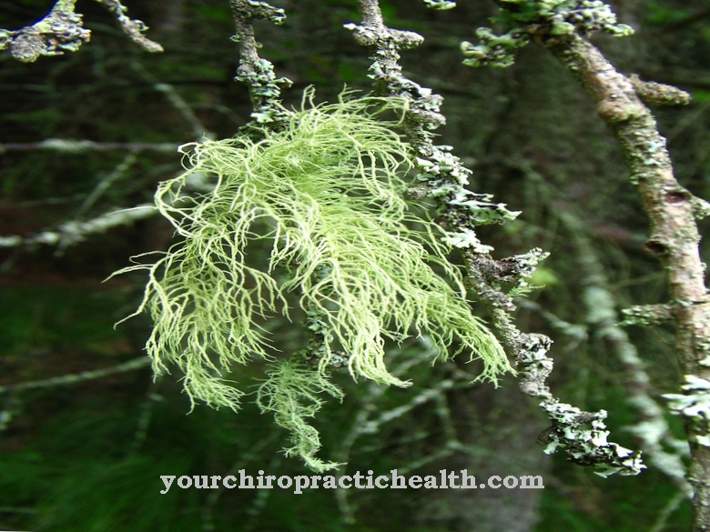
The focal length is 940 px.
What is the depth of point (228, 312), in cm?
25.1
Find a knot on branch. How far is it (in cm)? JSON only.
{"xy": [659, 93], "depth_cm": 25.1}
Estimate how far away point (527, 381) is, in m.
0.234
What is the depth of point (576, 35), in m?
0.243
